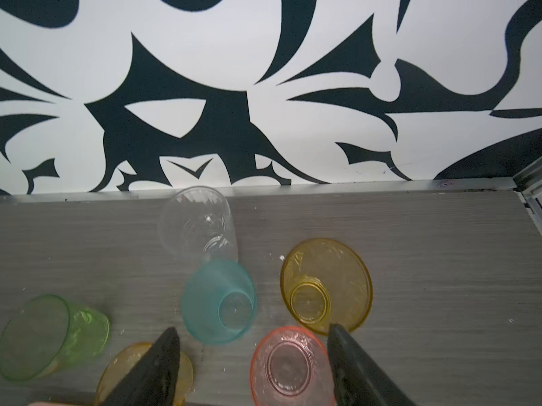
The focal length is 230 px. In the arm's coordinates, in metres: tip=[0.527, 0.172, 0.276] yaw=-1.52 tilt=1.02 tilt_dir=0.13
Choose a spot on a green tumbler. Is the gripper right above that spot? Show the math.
Green tumbler: at (68, 339)
Where the gripper would land: (278, 347)
Gap right in the image ≈ -0.238 m
Gap up in the image ≈ 0.009 m
Image right, in the arm's axes = (cos(yaw), sin(yaw)) = (cos(-1.52), sin(-1.52)) = (0.051, -0.999)
Image up, in the arm's axes = (-sin(yaw), cos(yaw)) = (0.999, 0.051)
Move = gap right * image right + gap up * image up = -0.238 * (0.051, -0.999) + 0.009 * (0.999, 0.051) = (-0.003, 0.238) m
Goal = tip + move = (0.527, 0.172) + (-0.003, 0.238) = (0.524, 0.410) m
Distance to move = sqrt((-0.003)^2 + 0.238^2) = 0.238 m
Lined up (within 0.02 m)? 0.238 >= 0.02, so no
